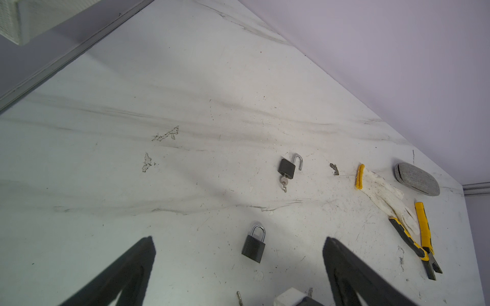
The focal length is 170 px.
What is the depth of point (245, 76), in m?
0.394
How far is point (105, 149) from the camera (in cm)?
25.0
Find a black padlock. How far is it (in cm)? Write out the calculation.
Pixel: (254, 246)
Edges: (245, 239), (264, 245)
Size in pixels = √((264 - 245)² + (245 - 239)²) = 20 px
Real size ≈ 3.4 cm
Depth = focal length × real size / size in pixels = 170 × 3.4 / 20 = 28.9 cm
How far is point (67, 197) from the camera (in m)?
0.219
